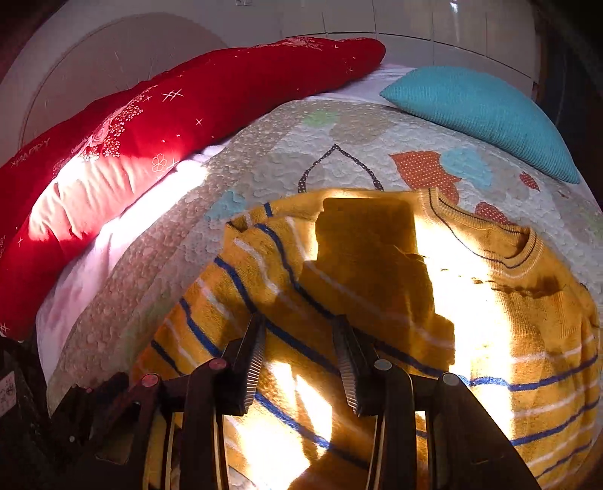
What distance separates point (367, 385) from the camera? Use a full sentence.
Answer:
The range from the camera to point (367, 385) is 70 millimeters.
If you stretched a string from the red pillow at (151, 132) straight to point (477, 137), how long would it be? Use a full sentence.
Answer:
The distance of the red pillow at (151, 132) from point (477, 137) is about 560 millimeters.
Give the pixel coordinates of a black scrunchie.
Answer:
I can't see the black scrunchie here.
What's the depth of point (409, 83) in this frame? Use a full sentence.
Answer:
Point (409, 83) sits 285 millimeters from the camera.
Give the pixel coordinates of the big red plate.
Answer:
There isn't a big red plate in this view.
